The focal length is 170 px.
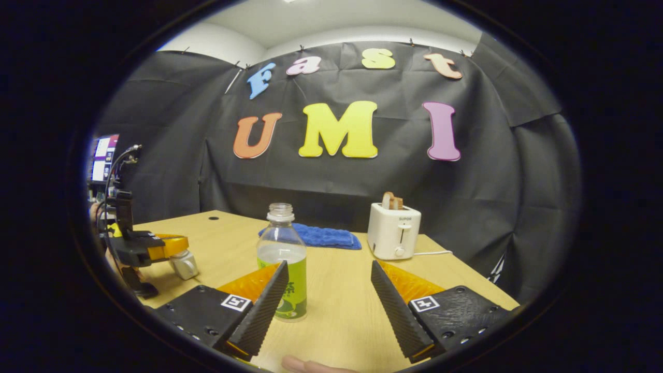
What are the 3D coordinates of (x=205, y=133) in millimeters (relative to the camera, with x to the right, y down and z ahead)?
(-909, -462, 862)

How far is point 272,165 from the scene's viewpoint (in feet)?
2.52

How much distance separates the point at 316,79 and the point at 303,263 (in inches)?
38.91

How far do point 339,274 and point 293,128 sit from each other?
28.94 inches

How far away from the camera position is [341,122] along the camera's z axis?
67.3 cm

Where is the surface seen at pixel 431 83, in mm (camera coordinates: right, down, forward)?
(490, -604, 550)

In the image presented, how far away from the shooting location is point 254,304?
0.214 feet

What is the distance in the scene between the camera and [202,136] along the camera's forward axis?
83.8 centimetres

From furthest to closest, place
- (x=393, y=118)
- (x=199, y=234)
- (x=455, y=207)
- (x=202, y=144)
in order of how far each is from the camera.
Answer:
(x=202, y=144), (x=393, y=118), (x=455, y=207), (x=199, y=234)

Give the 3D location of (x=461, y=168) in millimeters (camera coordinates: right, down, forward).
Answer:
(505, -97, 506)

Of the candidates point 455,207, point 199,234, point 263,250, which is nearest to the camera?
point 263,250

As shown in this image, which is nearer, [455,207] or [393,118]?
[455,207]

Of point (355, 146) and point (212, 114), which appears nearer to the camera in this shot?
point (355, 146)

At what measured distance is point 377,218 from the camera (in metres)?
0.45

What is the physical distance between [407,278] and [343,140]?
651mm

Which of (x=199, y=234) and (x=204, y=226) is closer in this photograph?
(x=199, y=234)

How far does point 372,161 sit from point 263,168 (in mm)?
526

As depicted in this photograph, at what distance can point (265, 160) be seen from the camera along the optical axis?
783 millimetres

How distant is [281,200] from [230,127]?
710 mm

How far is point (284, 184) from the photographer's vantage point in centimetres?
73.6

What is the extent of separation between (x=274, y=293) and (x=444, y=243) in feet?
2.28

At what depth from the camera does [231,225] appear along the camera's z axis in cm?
62.9

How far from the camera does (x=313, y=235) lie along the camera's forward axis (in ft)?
1.85
